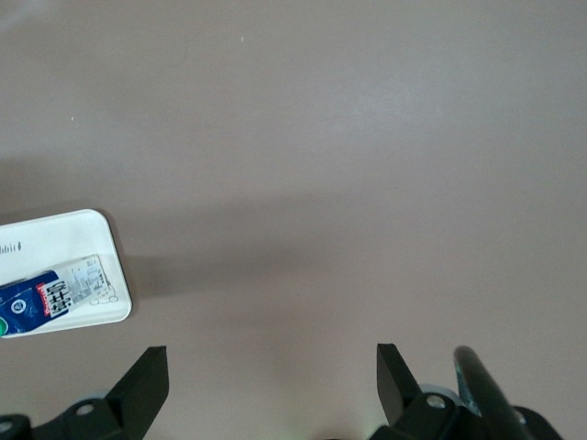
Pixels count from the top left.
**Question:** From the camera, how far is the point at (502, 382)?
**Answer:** 25.2 in.

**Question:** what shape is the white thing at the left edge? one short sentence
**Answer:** It looks like a rectangle with rounded corners, partly cut off by the frame.

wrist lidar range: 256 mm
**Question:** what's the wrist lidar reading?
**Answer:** 256 mm

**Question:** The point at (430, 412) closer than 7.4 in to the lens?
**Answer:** Yes.

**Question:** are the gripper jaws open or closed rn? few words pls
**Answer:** open, nothing between them

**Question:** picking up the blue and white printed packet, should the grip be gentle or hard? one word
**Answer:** gentle

